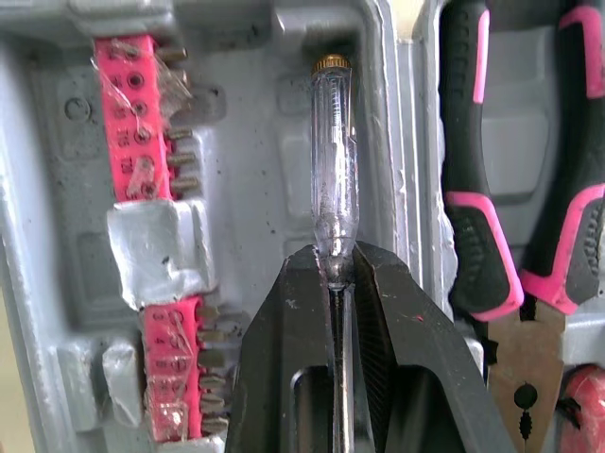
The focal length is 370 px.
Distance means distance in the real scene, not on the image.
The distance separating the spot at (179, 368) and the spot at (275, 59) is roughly 97 millimeters.
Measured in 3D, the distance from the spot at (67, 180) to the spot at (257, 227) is 60 millimeters.
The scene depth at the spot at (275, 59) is 112 millimeters.
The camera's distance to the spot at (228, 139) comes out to 115 millimeters.
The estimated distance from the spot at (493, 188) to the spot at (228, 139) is 87 millimeters.
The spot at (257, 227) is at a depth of 119 millimeters.
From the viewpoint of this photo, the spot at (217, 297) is 117 millimeters away.
